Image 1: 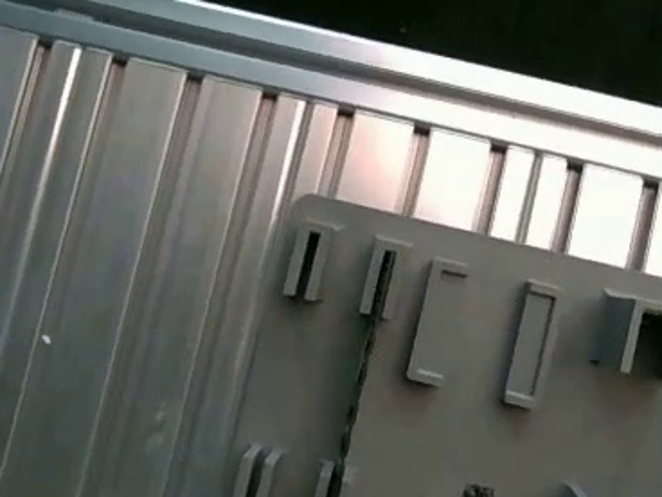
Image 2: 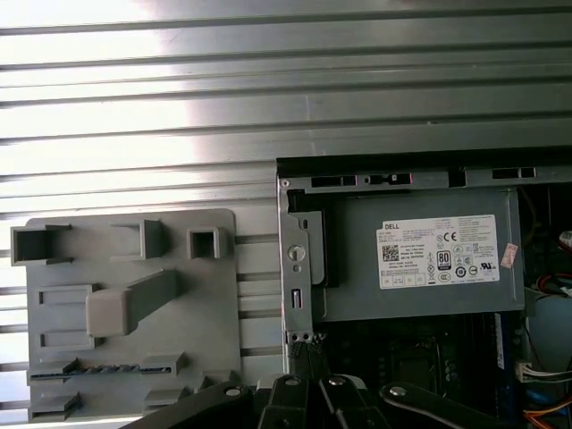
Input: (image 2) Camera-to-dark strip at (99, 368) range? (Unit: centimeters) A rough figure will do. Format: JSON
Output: {"result_cm": 36}
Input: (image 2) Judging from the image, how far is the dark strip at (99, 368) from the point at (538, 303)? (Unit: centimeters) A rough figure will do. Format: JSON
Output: {"result_cm": 47}
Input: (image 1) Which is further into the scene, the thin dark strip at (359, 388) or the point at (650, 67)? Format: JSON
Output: {"result": "point at (650, 67)"}
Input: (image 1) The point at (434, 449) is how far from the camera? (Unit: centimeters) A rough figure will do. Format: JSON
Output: {"result_cm": 35}
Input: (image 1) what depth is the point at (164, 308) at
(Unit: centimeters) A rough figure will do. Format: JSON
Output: {"result_cm": 36}
